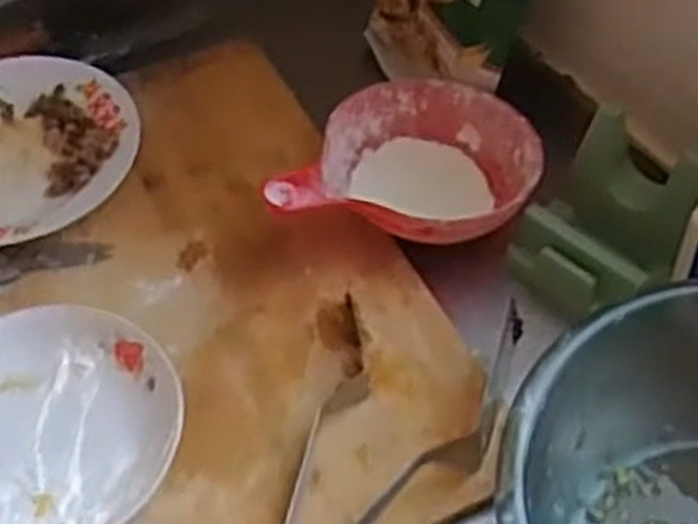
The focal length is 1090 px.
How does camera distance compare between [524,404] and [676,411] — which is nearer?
[524,404]

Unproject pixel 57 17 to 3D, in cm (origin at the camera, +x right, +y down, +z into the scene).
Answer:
(-28.8, -24.2, 106.0)

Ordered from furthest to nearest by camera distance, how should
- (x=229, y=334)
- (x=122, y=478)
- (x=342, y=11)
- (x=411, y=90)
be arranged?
(x=342, y=11) > (x=411, y=90) > (x=229, y=334) > (x=122, y=478)

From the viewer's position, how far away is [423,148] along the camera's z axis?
103.7 centimetres

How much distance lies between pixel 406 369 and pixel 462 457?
0.09 m

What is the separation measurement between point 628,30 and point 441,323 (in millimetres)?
275

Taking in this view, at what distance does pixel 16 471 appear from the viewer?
28.89 inches

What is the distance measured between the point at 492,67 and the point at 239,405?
13.69 inches

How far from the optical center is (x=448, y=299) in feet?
2.77

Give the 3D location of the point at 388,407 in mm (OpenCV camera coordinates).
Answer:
(27, 100, 759)

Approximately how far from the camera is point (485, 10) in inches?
34.54

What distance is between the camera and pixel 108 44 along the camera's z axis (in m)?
1.03

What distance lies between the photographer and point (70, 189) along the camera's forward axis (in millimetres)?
872

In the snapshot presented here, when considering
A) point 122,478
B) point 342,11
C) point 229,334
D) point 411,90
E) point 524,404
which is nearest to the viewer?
point 524,404

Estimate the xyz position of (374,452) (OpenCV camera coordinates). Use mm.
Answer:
(17, 128, 748)

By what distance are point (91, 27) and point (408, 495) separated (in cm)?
58.0

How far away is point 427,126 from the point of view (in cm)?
93.6

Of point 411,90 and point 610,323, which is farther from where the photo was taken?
point 411,90

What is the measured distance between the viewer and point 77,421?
0.76m

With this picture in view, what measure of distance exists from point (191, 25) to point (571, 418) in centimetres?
56.1

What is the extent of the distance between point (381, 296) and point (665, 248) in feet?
0.70

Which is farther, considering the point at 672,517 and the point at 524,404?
the point at 672,517

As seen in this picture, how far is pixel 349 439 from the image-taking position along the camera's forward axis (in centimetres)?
75.6
